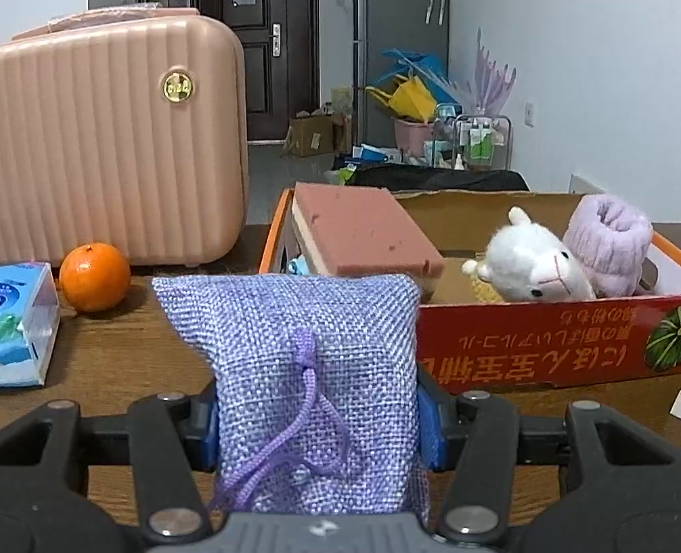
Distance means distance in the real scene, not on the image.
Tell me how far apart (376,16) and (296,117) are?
1634 millimetres

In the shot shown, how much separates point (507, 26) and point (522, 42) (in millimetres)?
189

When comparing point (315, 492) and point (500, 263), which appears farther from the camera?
point (500, 263)

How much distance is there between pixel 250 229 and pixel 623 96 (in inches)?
43.75

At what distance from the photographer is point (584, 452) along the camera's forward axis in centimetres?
7.9

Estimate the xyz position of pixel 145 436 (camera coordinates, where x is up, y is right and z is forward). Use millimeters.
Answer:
(-30, -36, 86)

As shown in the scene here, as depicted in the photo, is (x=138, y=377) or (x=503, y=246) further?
(x=138, y=377)

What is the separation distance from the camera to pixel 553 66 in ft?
4.965

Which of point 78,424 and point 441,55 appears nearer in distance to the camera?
point 78,424

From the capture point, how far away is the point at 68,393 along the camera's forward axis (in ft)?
0.989

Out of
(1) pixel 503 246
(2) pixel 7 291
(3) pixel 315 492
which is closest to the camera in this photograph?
(3) pixel 315 492

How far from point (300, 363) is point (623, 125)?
136.1 cm

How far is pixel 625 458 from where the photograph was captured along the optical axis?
0.083m

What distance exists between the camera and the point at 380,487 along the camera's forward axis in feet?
0.376

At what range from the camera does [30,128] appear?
38.3 centimetres

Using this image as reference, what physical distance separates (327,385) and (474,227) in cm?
40.6

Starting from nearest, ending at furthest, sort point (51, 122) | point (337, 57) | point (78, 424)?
1. point (78, 424)
2. point (51, 122)
3. point (337, 57)

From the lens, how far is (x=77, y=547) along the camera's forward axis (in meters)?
0.050

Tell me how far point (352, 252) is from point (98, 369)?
20.1 cm

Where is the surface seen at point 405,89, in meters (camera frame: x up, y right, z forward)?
(0.965, 0.340, 2.492)

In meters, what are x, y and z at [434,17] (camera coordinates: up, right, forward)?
(1.504, 0.560, 2.659)

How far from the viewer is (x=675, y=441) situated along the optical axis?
0.833 feet

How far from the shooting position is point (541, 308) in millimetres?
278
